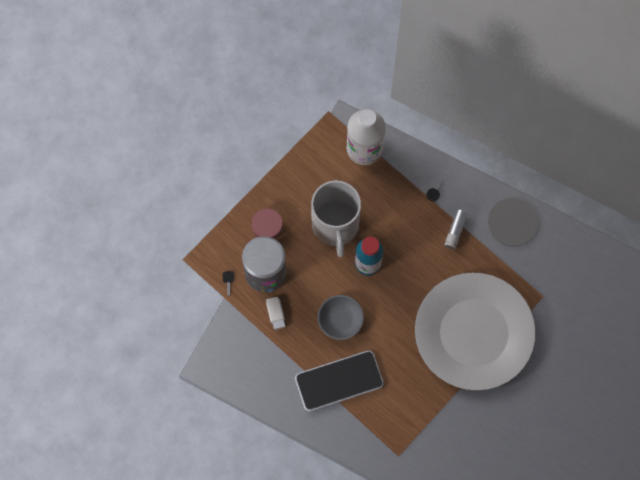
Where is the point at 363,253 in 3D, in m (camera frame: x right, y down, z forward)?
(0.075, 0.023, 2.627)

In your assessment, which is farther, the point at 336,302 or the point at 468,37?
the point at 468,37

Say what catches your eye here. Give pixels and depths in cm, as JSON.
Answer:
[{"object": "can", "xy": [264, 264], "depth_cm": 261.1}, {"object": "phone", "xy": [339, 381], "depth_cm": 265.7}]

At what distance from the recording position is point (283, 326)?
8.794 feet

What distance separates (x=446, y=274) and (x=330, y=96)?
2.959 feet

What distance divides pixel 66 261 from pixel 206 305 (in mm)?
329

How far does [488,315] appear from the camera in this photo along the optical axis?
2694 millimetres

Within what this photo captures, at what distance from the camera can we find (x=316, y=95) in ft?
11.509

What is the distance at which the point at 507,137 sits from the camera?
3365mm

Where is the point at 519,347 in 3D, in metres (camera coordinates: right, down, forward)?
(0.349, 0.188, 2.670)

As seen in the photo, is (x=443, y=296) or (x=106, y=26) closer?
(x=443, y=296)

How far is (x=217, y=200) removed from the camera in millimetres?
3437

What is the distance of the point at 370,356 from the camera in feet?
8.758

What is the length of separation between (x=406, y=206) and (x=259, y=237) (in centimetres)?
29.6

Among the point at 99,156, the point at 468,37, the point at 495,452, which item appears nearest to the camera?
the point at 495,452

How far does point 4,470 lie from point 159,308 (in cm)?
48.0

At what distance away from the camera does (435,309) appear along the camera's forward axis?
269.0cm

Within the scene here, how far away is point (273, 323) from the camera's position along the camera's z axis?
2.682 m
